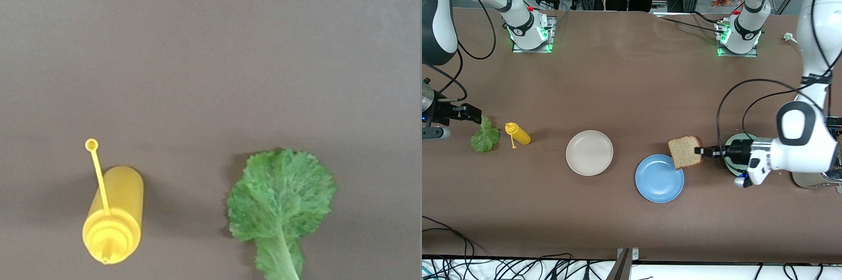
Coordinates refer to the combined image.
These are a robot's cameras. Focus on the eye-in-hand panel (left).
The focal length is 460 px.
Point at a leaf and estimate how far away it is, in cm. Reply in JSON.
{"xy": [281, 207], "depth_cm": 49.8}
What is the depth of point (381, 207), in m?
0.521
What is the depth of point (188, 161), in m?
0.506
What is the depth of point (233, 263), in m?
0.534
